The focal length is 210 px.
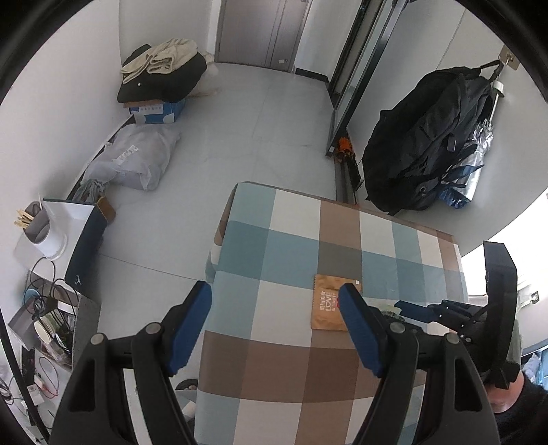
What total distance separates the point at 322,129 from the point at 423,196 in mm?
996

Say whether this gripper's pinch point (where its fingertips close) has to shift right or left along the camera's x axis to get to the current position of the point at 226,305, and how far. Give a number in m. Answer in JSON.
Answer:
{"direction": "left", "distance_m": 0.047}

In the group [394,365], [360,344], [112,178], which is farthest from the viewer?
[112,178]

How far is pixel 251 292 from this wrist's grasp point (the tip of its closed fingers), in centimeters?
8.7

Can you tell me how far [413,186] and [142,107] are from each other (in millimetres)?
1259

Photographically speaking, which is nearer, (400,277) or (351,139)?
(400,277)

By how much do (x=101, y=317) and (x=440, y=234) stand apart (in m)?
0.94

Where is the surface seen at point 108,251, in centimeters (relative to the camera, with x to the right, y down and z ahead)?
(-58.6, 6.4, 58.3)

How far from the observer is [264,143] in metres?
1.01

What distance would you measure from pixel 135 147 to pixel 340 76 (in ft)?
5.94

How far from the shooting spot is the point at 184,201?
29.38 inches

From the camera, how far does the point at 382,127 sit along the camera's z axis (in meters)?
0.49

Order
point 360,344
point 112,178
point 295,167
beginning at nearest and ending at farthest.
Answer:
point 360,344
point 112,178
point 295,167

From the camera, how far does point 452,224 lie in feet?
1.21

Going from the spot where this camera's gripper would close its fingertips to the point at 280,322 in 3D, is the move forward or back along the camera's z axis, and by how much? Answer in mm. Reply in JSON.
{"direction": "forward", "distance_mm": 71}

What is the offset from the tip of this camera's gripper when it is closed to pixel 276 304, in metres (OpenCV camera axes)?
(0.004, 0.039, 0.080)

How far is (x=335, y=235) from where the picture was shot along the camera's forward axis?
0.875ft

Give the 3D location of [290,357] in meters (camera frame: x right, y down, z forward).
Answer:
(0.017, 0.125, 0.186)

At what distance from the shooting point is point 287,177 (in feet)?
2.99

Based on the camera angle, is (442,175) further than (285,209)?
Yes

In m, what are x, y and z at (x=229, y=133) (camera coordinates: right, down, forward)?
(-0.225, -0.520, 0.997)

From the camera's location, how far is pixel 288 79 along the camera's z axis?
162.0 centimetres

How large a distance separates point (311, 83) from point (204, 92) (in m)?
1.14

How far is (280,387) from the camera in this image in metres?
0.17

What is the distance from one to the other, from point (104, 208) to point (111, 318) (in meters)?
0.38

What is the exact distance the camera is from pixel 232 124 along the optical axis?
1044 millimetres

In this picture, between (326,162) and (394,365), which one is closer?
(394,365)
